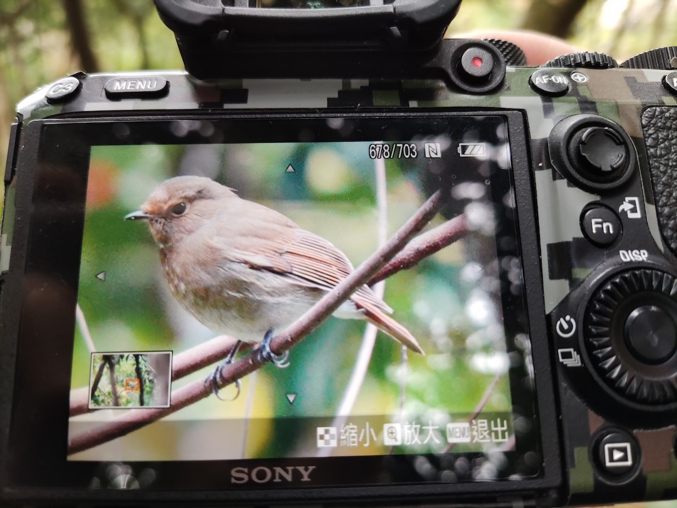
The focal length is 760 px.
Going straight from the camera lcd screen at (263, 240) to the joystick control at (592, 152) covers 4.9 centimeters.
From the image, the width of the joystick control at (592, 152) is estimated at 1.3 centimeters.
The camera lcd screen at (263, 240) is roughly 7.0 centimeters across.
The range from the camera to the camera lcd screen at (263, 240) is 10.9 centimeters.
